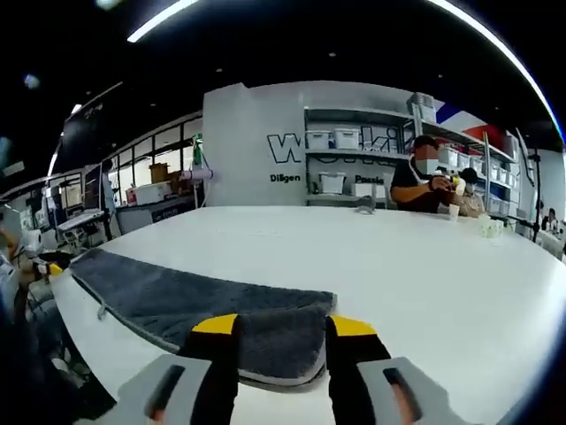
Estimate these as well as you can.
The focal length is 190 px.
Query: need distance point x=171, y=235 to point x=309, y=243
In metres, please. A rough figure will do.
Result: 0.54 metres
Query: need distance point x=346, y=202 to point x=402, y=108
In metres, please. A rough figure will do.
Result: 1.89 metres
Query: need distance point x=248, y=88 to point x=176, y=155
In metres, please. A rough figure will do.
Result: 2.18 metres
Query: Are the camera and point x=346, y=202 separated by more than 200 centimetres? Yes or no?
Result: yes
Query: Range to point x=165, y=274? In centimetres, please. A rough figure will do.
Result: 32 centimetres
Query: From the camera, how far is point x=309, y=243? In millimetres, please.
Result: 538 millimetres
